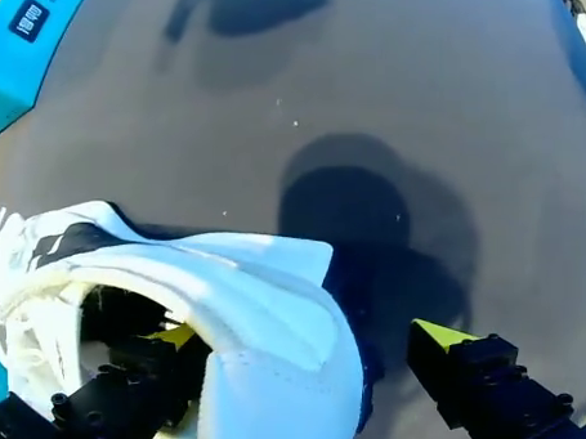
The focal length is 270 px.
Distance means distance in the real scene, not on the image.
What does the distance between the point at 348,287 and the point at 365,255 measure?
0.019 m

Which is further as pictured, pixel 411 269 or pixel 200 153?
pixel 200 153

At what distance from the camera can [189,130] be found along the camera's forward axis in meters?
0.156

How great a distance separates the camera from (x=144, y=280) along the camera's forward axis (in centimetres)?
6.6

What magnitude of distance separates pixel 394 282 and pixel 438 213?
0.045 m

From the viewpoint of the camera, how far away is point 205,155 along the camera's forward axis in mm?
153

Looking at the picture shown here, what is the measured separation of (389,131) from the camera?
0.138m

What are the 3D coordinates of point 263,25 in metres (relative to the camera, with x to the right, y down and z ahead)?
(-0.023, -0.134, 0.153)

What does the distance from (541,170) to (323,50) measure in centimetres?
16.4

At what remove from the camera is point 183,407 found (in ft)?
0.216

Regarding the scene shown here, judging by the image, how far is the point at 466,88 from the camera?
0.131m

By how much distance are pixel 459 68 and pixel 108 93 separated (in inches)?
10.42

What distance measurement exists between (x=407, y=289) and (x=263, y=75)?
151 mm

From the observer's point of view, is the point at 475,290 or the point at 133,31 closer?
the point at 475,290

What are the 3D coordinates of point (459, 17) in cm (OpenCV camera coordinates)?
(12.0, -15.3, 13.2)

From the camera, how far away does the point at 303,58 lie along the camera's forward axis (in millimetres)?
147

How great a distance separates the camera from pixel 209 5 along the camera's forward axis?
6.37 inches

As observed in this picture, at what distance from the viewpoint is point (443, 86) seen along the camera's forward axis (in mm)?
134

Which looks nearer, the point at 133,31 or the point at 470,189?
the point at 470,189

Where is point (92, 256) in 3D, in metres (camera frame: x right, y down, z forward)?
(-0.067, 0.012, 0.072)

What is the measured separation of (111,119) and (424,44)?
0.233 metres
